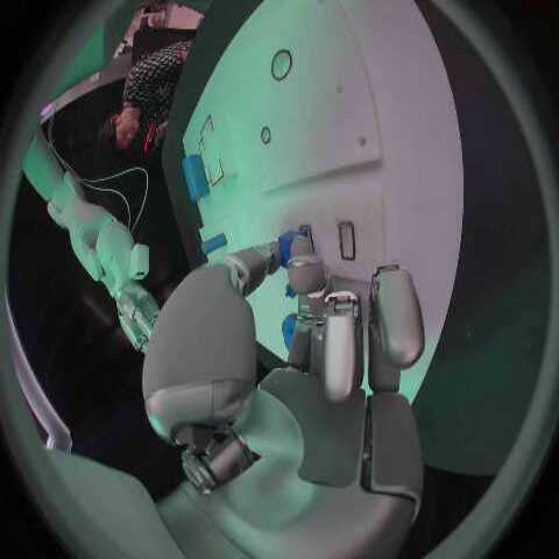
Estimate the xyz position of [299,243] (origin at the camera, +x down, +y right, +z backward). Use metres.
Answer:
(-0.022, 0.014, -0.118)

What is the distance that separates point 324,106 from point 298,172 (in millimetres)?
45

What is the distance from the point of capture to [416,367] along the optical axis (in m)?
0.10

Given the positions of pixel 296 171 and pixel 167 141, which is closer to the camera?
pixel 296 171

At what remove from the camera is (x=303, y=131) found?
0.317ft

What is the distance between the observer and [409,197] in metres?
0.07

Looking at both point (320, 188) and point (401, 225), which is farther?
point (320, 188)

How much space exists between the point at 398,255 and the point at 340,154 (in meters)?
0.07

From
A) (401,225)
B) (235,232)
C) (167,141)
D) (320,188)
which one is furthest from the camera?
(167,141)

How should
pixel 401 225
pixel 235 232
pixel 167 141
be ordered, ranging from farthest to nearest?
1. pixel 167 141
2. pixel 235 232
3. pixel 401 225

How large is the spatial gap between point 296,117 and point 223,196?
157 millimetres

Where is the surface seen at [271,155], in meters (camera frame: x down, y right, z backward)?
(-0.088, -0.008, -0.124)

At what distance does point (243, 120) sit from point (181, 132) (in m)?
0.27

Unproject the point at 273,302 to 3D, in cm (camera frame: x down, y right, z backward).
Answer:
(2.6, -1.2, -23.3)

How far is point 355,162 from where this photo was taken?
83mm

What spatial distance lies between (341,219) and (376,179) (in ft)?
0.11

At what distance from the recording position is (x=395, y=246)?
0.294 ft

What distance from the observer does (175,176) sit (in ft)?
1.28

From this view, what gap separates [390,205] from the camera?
83 mm

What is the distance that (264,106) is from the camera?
0.354 feet

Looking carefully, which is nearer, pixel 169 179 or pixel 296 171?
pixel 296 171

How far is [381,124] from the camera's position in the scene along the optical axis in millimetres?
66

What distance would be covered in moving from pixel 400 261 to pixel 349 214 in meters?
0.04
